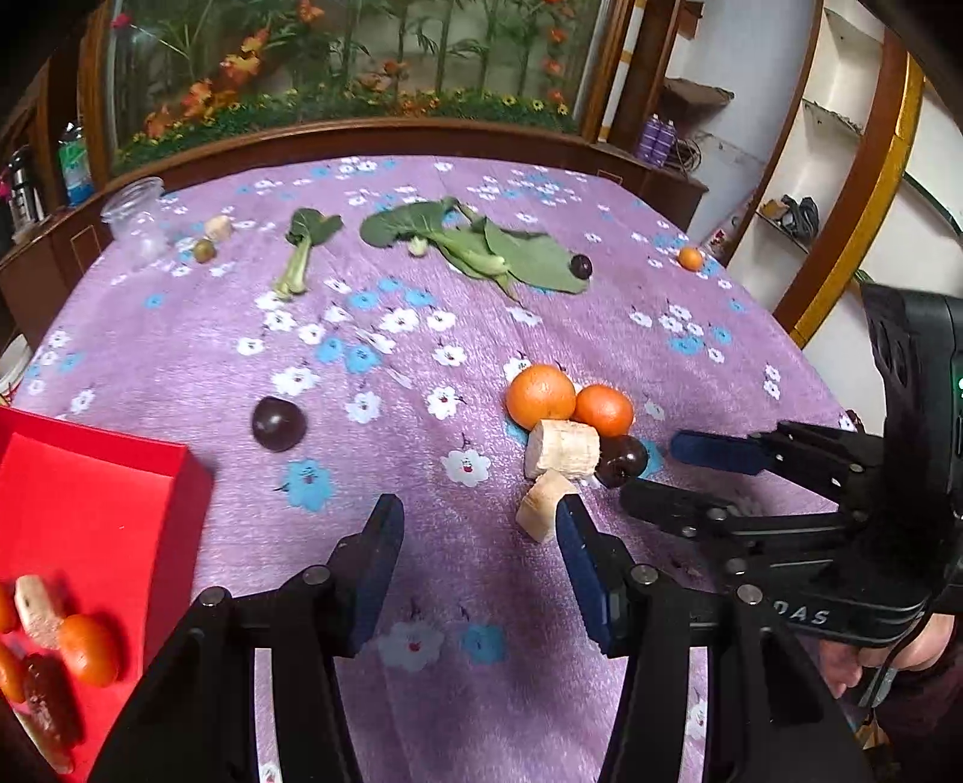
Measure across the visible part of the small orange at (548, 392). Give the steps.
Actual size ≈ 3.5 cm
Opposite edges: (506, 405), (572, 385)
Size in pixels = √((572 − 506)² + (405 − 385)²) = 69 px
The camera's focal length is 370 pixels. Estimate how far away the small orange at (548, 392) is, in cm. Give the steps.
Depth = focal length × actual size ÷ size in pixels = 370 × 3.5 ÷ 69 = 18.8 cm
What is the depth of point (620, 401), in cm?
18.6
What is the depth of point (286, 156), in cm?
83.6
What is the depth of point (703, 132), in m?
1.122
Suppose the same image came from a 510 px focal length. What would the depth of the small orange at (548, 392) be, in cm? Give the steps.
Depth = focal length × actual size ÷ size in pixels = 510 × 3.5 ÷ 69 = 25.9 cm
